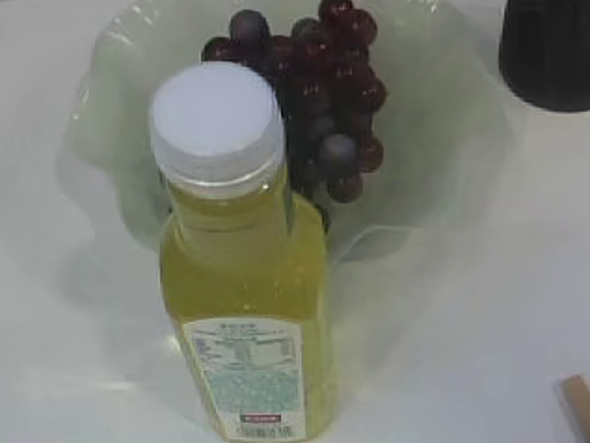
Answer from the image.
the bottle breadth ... 5.9 centimetres.
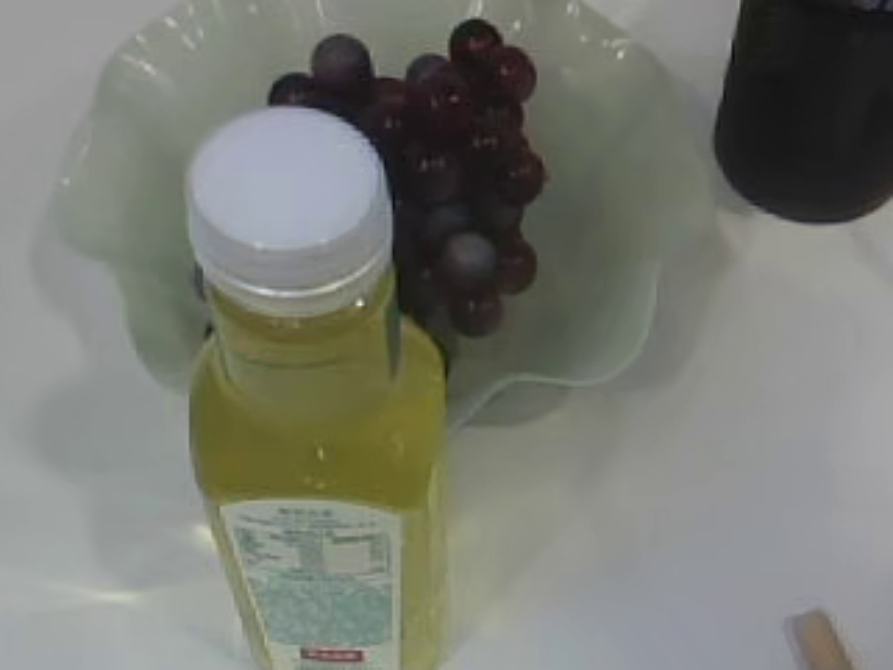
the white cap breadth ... 3.9 centimetres.
